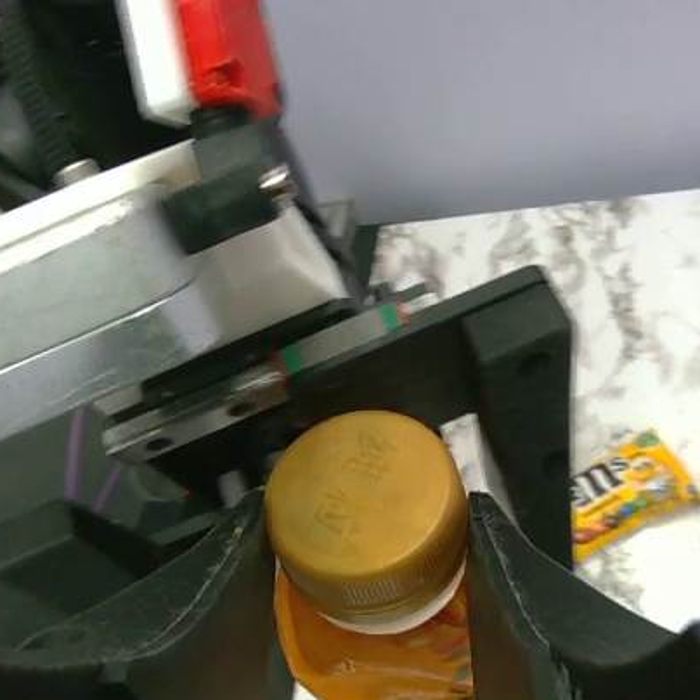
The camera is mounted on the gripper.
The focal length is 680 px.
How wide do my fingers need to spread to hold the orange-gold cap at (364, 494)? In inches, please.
Approximately 1.4 inches.
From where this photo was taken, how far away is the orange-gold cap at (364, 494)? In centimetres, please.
Depth: 12.9 centimetres.
